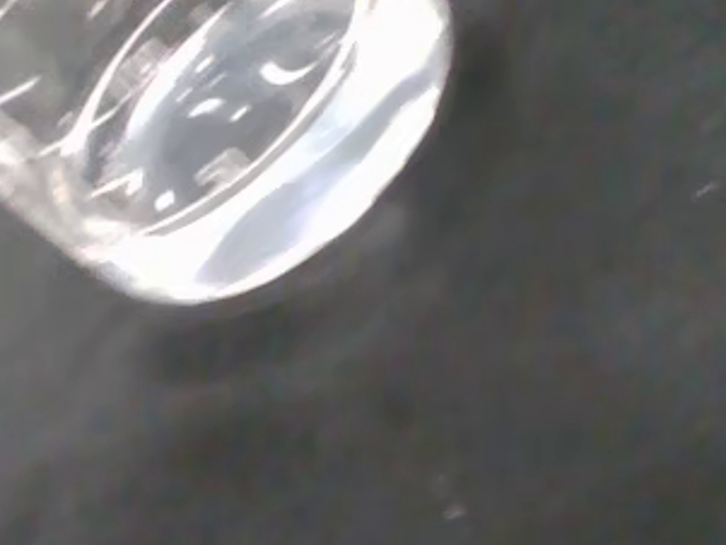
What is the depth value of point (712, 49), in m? Around 0.176 metres.
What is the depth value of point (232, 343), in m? Around 0.196 metres.
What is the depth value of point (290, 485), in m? Around 0.174 metres.
